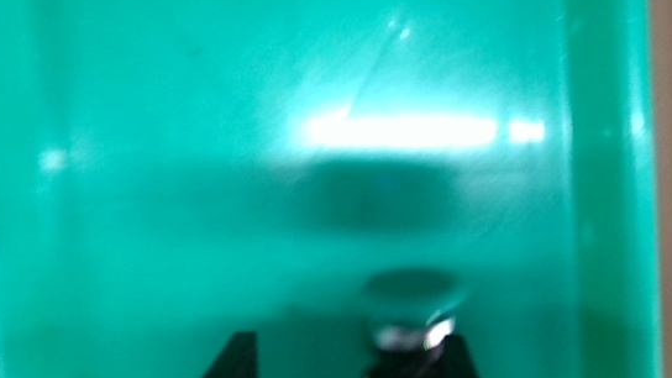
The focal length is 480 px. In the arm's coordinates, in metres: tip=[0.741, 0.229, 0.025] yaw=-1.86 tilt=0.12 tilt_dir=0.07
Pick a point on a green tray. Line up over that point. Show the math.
Green tray: at (266, 96)
Where the gripper would land: (359, 332)
Offset right in the image ~ -0.036 m
Offset up in the image ~ 0.096 m
Image right, in the arm's axes = (cos(yaw), sin(yaw)) = (cos(-1.86), sin(-1.86)) = (-0.285, -0.958)
Image up, in the arm's axes = (-sin(yaw), cos(yaw)) = (0.958, -0.285)
Move = offset right * image right + offset up * image up = -0.036 * (-0.285, -0.958) + 0.096 * (0.958, -0.285) = (0.102, 0.007) m
New position = tip + move = (0.741, 0.229) + (0.102, 0.007) = (0.843, 0.236) m
Distance to move = sqrt(0.102**2 + 0.007**2) = 0.102 m
Already lined up (within 0.02 m)? 0.102 >= 0.02, so no
